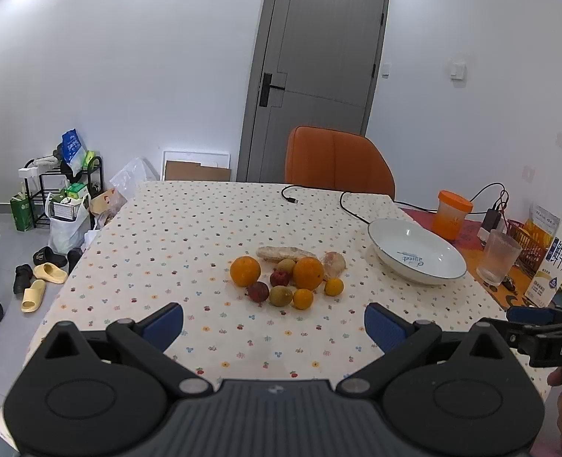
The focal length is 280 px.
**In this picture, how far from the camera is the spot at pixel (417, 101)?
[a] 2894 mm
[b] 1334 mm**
b

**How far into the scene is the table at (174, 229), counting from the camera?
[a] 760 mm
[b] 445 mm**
b

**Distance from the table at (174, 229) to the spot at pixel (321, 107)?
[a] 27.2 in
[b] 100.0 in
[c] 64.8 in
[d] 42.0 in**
c

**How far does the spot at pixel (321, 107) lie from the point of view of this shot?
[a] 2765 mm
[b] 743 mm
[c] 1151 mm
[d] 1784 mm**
d

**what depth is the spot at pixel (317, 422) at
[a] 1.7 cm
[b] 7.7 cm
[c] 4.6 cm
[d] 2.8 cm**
c

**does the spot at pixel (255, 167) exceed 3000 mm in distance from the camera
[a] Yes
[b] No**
b

